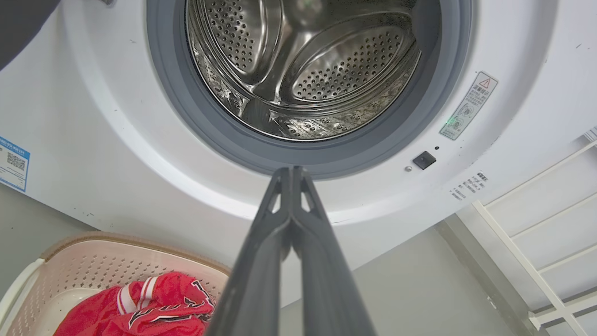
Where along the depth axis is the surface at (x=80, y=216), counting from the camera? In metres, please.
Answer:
0.470 metres
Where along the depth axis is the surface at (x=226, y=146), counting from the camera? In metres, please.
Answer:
0.385 metres
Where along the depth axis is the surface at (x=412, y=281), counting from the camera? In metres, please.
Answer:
1.088 metres
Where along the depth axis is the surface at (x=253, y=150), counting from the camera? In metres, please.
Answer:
0.396 metres
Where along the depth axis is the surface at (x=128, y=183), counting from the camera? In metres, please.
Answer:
0.412 metres
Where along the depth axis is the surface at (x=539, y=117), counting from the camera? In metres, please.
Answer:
0.306 metres
